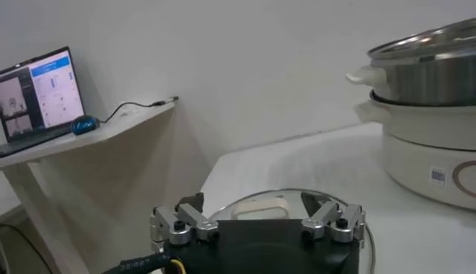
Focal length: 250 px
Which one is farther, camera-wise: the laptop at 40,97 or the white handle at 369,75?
The laptop
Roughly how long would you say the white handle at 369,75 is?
58 millimetres
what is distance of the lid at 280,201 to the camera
336 millimetres
